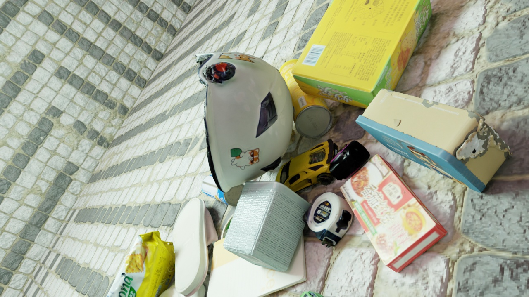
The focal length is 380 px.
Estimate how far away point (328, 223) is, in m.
0.53
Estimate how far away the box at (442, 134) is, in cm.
46.5
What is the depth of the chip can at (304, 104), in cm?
76.3
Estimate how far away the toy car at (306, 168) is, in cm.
65.2
